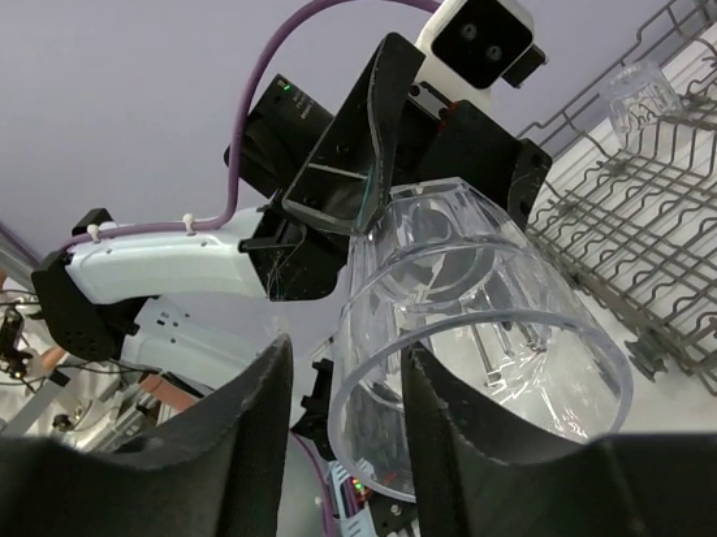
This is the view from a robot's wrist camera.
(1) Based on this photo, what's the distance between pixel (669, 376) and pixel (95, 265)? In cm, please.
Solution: Approximately 50.9 cm.
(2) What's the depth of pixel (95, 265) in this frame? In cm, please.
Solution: Around 43.0 cm.
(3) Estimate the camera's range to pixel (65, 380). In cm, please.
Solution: Its depth is about 77.8 cm.
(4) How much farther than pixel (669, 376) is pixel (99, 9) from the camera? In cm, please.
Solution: About 19.4 cm further away.
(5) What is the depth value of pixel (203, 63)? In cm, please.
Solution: Maybe 68.9 cm.
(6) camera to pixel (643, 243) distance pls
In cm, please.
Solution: 55.7 cm, roughly.
